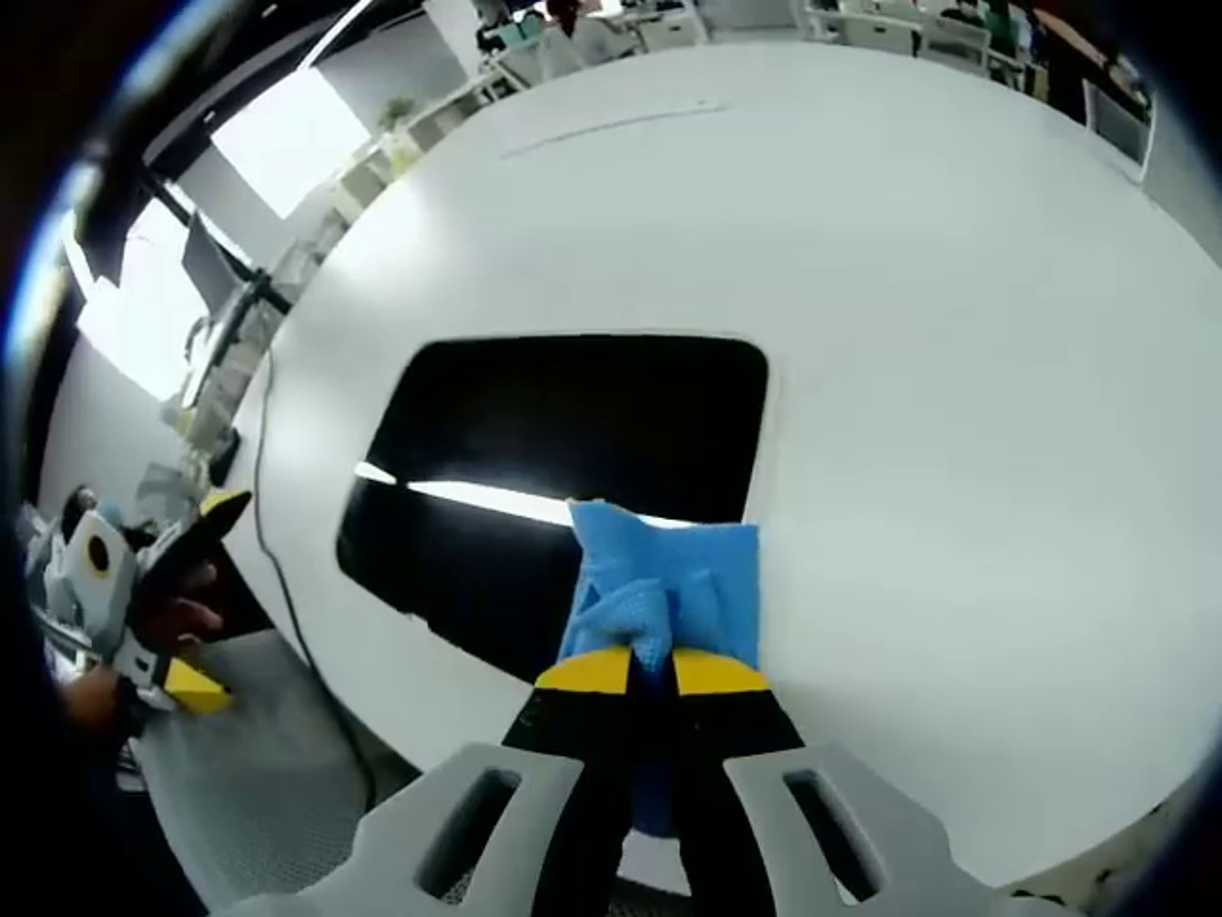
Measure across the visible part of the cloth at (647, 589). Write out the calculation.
True span ≈ 5.6 cm
Endpoints: (577, 585), (757, 597)
Span in the image = √((757 - 577)² + (597 - 585)²) = 180 px
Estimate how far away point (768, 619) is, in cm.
12.8
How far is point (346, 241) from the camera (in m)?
0.533
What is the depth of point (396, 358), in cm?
26.1
